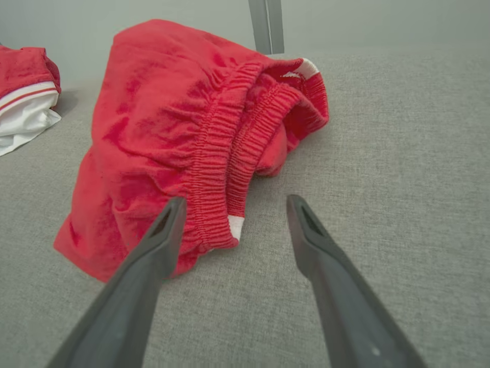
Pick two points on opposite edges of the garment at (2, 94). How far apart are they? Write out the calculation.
Real size ≈ 15.1 cm
Opposite edges: (0, 155), (4, 47)
Apparent size = √((4 − 0)² + (155 − 47)²) = 108 px
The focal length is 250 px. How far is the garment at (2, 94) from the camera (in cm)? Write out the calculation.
Distance = focal length × real size ÷ apparent size = 250 × 15.1 ÷ 108 = 35.0 cm
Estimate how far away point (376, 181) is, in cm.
16.5
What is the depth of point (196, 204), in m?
0.138
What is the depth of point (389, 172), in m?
0.167
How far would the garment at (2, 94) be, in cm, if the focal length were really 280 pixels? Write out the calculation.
Distance = focal length × real size ÷ apparent size = 280 × 15.1 ÷ 108 = 39.1 cm
